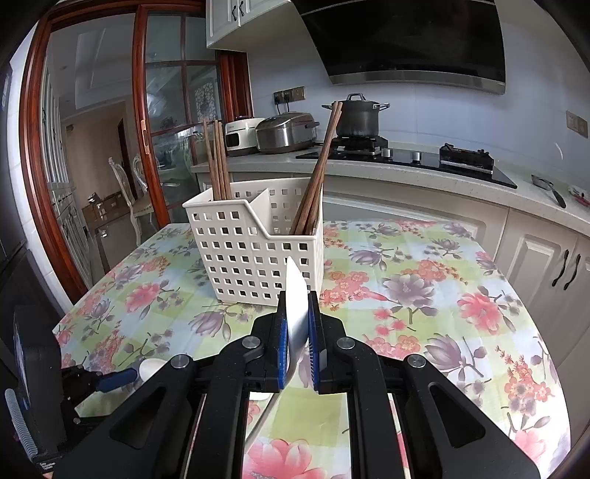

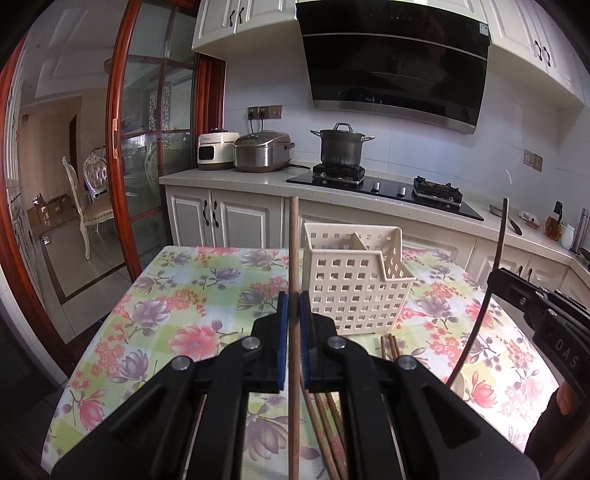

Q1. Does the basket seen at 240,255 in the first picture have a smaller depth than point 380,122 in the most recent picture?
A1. Yes

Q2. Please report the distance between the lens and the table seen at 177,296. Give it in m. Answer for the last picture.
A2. 0.372

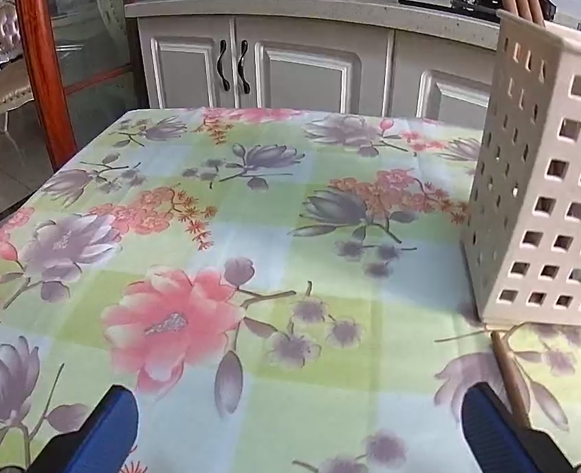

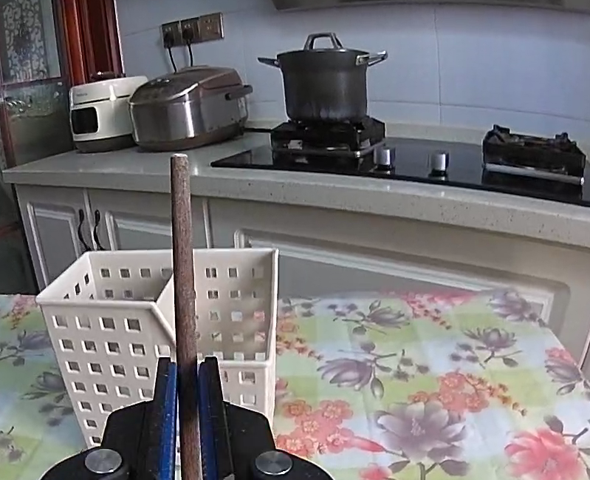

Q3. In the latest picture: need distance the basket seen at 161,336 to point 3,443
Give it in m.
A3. 0.207

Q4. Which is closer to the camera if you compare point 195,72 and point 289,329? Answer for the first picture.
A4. point 289,329

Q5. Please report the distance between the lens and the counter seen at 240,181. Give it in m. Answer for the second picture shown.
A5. 0.901

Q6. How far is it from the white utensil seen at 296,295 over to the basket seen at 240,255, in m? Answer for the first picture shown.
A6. 0.157

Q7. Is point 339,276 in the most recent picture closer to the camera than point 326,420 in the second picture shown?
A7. No

